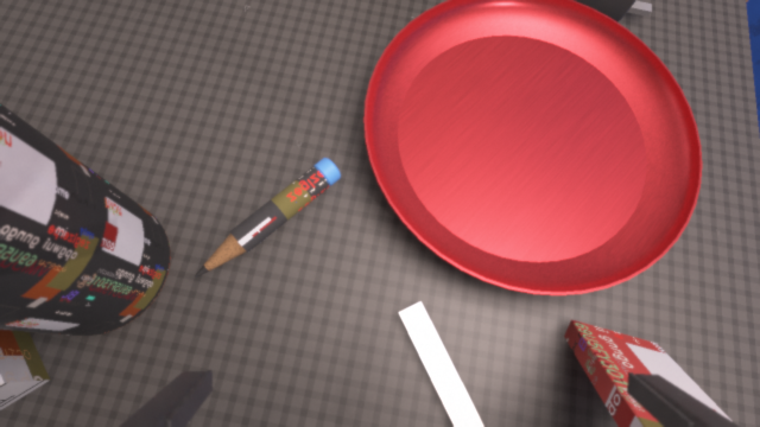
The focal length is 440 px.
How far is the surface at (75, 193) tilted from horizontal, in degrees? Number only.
90
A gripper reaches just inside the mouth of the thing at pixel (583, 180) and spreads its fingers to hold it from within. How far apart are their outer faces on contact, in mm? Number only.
177
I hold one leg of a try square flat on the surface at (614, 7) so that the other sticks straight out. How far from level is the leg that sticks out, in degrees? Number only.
0
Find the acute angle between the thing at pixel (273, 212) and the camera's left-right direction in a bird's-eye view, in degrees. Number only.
43
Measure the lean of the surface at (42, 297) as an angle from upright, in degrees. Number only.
0
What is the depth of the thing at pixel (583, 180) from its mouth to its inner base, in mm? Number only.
16
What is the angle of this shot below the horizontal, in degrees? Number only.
71
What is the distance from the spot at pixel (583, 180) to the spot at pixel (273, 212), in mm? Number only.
166
